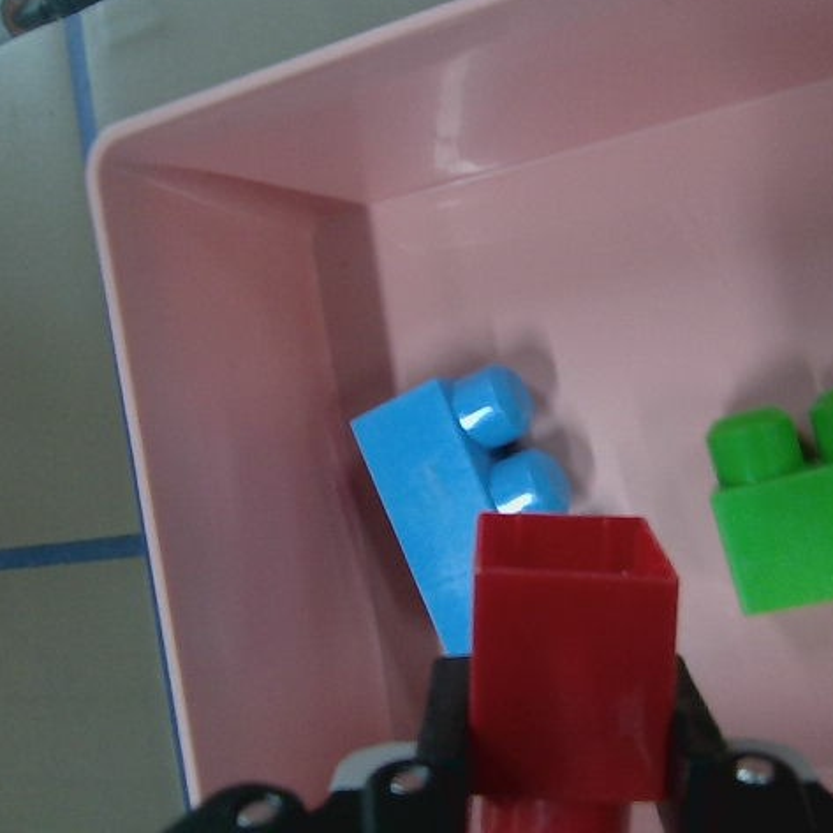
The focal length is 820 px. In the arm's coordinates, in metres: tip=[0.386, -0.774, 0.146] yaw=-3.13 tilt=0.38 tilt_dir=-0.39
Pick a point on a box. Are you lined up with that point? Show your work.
Box: at (691, 206)
Going straight down, the gripper lands at: (556, 705)
Gap right in the image ≈ 0.014 m
Gap up in the image ≈ 0.131 m
Image right, in the arm's axes = (cos(yaw), sin(yaw)) = (cos(-3.13), sin(-3.13)) = (-1.000, -0.012)
Image up, in the arm's axes = (-sin(yaw), cos(yaw)) = (0.012, -1.000)
Move = gap right × image right + gap up × image up = 0.014 × (-1.000, -0.012) + 0.131 × (0.012, -1.000) = (-0.012, -0.131) m
Target = tip + move = (0.386, -0.774) + (-0.012, -0.131) = (0.374, -0.905) m
Length of the move = √((-0.012)² + (-0.131)²) = 0.132 m
Lined up (within 0.02 m)? 0.132 ≥ 0.02, so no
